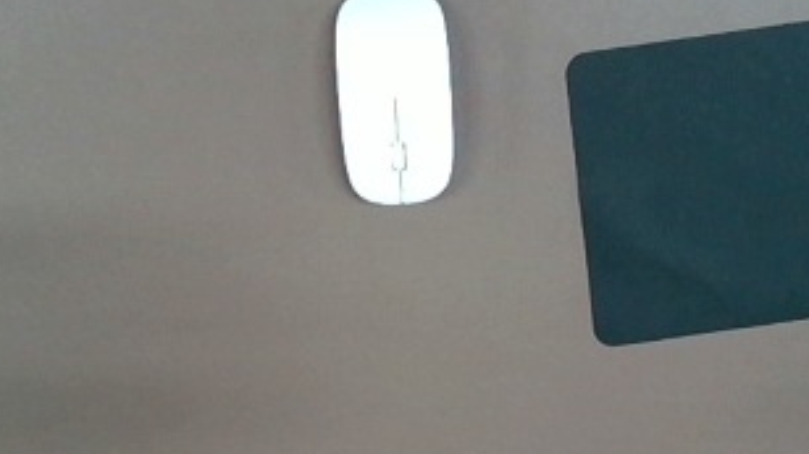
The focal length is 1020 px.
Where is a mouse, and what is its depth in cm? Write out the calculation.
Position in the image: (392, 30)
Edge pixels: (337, 98), (450, 91)
Apparent span = sqrt((450 - 337)^2 + (98 - 91)^2) = 113 px
Actual span: about 5.8 cm
Depth = focal length * actual span / apparent span = 1020 * 5.8 / 113 = 52.4 cm
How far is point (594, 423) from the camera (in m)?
0.58
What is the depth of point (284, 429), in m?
0.58
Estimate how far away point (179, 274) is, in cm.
56.0
